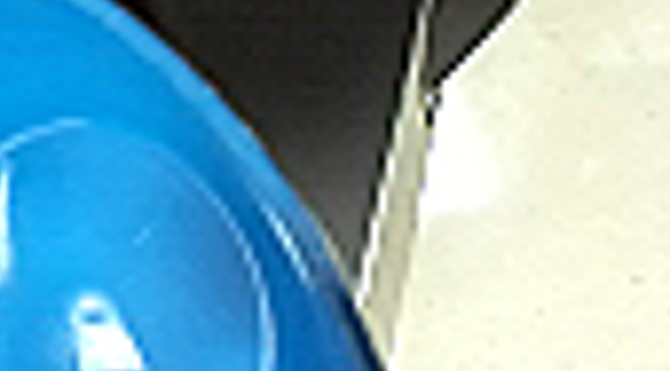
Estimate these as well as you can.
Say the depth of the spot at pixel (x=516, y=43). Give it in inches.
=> 27.5 inches
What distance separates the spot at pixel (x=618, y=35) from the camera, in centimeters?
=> 68.6 centimeters
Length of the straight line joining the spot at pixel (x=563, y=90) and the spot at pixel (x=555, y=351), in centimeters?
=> 25.9 centimeters
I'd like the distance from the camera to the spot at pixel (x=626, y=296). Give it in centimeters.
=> 74.3 centimeters
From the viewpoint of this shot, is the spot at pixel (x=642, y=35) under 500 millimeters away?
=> no
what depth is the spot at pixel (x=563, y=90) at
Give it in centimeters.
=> 70.5 centimeters
